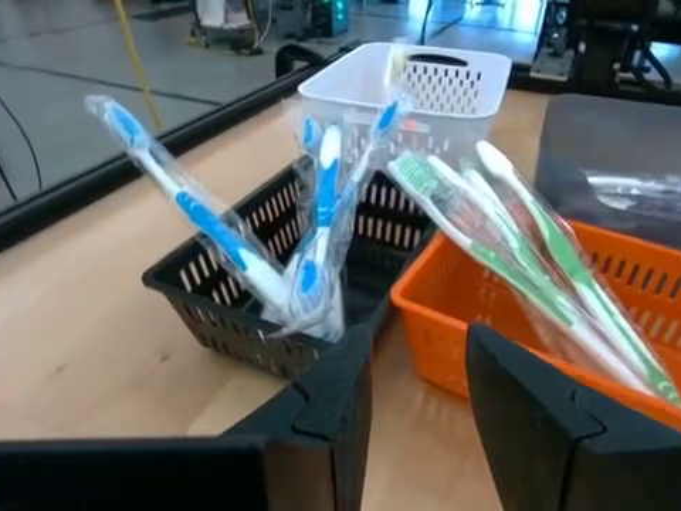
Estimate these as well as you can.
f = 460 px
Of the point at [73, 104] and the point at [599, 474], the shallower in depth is the point at [599, 474].
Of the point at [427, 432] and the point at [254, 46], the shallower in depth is the point at [427, 432].
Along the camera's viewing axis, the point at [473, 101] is 45.5cm out.
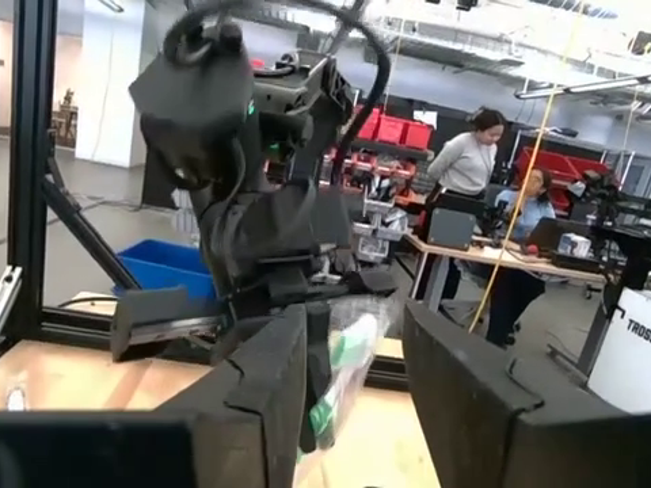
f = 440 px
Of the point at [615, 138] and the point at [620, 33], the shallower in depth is the point at [620, 33].
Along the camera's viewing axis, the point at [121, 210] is 423.1cm out.
